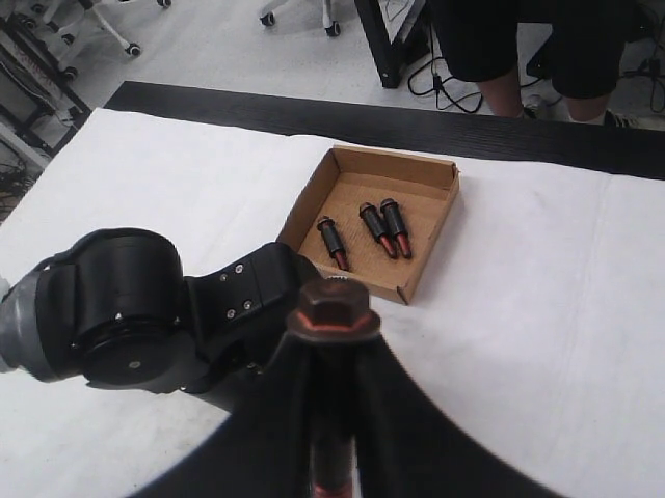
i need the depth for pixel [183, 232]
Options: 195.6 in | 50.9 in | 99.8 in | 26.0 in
26.0 in

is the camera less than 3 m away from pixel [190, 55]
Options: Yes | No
Yes

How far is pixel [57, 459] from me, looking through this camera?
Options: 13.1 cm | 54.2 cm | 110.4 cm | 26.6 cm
54.2 cm

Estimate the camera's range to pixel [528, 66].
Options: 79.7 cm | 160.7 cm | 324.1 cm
160.7 cm

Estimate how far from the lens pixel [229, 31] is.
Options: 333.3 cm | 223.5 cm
223.5 cm

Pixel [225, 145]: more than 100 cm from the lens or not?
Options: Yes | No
No

